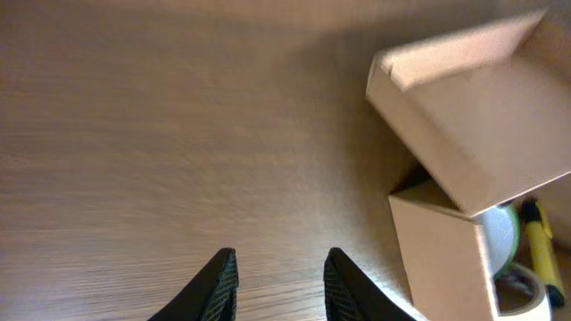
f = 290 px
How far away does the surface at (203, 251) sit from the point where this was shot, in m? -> 0.245 meters.
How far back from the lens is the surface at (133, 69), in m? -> 0.220 meters.
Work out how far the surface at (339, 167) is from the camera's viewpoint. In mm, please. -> 273 millimeters.
